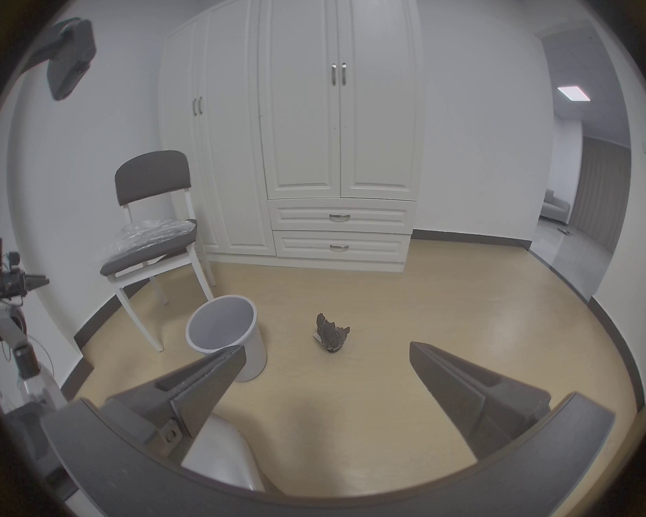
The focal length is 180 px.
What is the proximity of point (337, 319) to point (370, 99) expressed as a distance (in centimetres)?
100.4

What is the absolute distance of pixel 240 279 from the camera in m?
1.06

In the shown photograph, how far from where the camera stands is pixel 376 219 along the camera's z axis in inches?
35.66

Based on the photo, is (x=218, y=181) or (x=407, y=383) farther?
(x=218, y=181)

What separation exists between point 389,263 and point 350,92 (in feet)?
3.02

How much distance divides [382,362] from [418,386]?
0.15m

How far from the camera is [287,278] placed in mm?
1058

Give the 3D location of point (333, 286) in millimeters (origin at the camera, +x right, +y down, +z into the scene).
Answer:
(60, 152, 978)

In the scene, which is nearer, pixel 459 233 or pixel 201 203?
pixel 201 203

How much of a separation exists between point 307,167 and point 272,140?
0.746 ft

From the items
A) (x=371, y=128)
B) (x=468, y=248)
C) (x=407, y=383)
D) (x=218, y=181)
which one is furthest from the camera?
(x=468, y=248)

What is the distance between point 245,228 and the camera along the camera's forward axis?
1.06m

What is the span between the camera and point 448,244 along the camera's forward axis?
4.558 ft

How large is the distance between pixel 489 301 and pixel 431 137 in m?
1.19

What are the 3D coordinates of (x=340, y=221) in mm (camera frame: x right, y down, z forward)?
(95, -197, 943)

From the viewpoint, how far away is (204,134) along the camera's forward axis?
0.79 metres

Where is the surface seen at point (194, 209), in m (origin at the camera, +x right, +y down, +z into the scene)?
(-0.877, -0.330, 1.046)

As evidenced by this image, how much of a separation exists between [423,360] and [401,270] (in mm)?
1059

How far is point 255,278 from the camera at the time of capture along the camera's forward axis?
1064 millimetres

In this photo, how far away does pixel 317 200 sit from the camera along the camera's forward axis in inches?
35.73

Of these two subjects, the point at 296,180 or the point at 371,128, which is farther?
the point at 296,180

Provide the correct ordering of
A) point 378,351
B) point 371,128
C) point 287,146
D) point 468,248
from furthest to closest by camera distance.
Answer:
1. point 468,248
2. point 287,146
3. point 371,128
4. point 378,351

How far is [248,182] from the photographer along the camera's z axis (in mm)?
910
